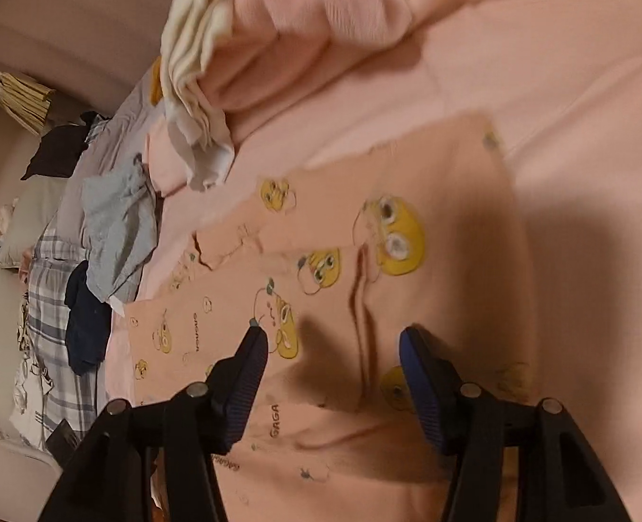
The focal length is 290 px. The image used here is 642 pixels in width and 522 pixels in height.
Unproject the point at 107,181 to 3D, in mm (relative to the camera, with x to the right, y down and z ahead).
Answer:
(-377, -137, 397)

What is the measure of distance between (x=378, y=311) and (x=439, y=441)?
0.068m

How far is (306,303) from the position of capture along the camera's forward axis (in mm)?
154

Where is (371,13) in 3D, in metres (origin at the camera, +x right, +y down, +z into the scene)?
(0.026, -0.135, 0.114)

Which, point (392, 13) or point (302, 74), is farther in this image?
point (302, 74)

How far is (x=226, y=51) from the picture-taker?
5.66 inches

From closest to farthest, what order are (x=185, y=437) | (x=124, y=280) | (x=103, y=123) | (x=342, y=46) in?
(x=185, y=437) → (x=342, y=46) → (x=124, y=280) → (x=103, y=123)

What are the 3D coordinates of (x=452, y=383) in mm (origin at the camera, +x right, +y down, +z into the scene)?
(40, 38, 77)

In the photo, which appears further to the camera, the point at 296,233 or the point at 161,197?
the point at 161,197

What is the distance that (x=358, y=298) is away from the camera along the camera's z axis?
0.431 feet

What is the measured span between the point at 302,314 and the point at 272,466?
0.100 metres

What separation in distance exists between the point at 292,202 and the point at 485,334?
0.131 metres

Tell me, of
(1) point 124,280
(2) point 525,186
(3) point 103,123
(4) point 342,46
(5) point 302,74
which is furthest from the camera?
(3) point 103,123

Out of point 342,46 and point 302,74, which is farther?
point 302,74

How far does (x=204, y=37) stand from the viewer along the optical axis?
128mm

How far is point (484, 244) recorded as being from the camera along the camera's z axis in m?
0.097

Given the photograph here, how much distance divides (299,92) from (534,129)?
18.2 cm

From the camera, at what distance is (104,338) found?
0.472m

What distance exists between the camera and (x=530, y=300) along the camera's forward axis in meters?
0.086

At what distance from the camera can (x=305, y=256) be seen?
162 mm

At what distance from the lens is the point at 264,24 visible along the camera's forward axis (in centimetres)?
12.0

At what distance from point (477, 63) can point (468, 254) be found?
0.119 meters

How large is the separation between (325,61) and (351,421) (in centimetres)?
23.3
